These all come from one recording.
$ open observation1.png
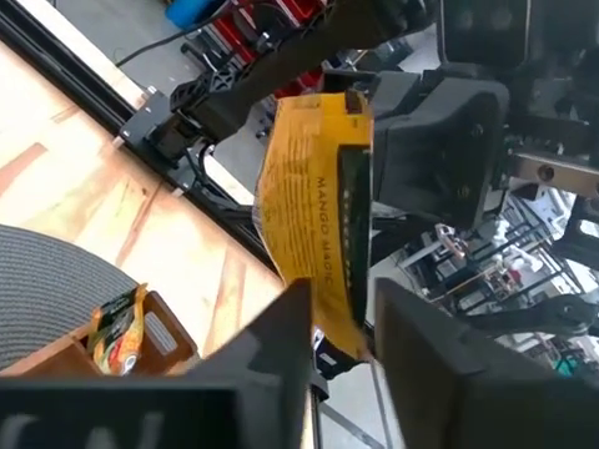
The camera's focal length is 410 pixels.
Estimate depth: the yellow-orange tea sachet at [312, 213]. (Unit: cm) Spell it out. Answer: Ten centimetres
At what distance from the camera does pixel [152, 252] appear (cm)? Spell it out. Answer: Fifty centimetres
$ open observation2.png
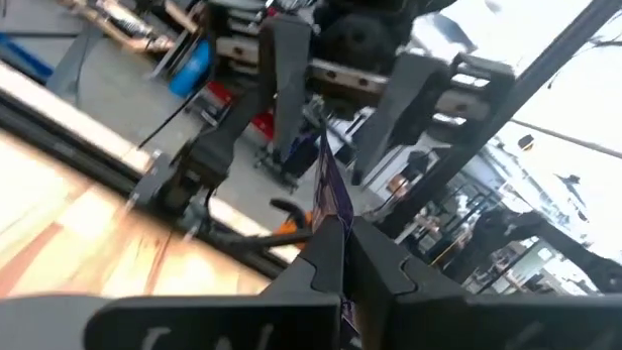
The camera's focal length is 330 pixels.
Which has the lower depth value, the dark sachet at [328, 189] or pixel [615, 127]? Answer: The dark sachet at [328, 189]
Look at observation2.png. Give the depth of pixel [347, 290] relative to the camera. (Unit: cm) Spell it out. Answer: Nine centimetres
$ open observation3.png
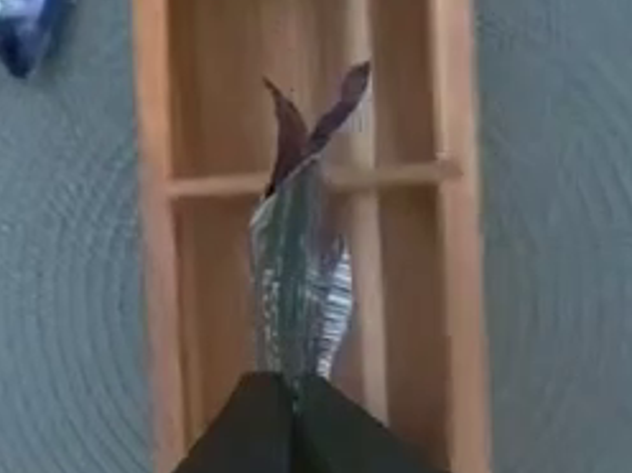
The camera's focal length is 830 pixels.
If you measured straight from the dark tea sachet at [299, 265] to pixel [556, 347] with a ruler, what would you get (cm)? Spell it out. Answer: Fifteen centimetres
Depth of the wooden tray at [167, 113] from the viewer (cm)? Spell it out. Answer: Twenty centimetres
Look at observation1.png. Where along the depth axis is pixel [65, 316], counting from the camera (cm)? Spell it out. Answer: Thirty-six centimetres
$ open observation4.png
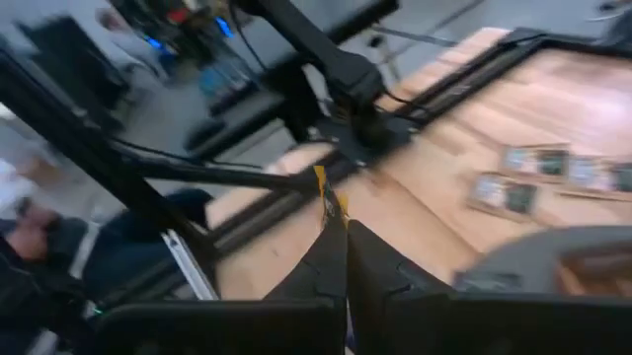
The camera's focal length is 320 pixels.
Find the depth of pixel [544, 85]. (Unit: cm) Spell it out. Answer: Fifty-two centimetres
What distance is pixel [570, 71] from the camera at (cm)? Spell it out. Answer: Fifty-two centimetres
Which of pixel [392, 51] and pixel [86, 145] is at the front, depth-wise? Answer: Pixel [86, 145]
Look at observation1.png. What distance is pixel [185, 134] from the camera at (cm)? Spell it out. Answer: Fifty-eight centimetres
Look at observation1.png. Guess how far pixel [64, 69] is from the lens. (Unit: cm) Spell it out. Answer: Fifty-four centimetres
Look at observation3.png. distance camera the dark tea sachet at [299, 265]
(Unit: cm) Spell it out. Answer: Eleven centimetres
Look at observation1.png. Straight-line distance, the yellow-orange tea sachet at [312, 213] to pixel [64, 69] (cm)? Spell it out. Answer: Fifty-eight centimetres
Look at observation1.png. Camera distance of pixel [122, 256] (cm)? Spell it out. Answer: Forty-six centimetres
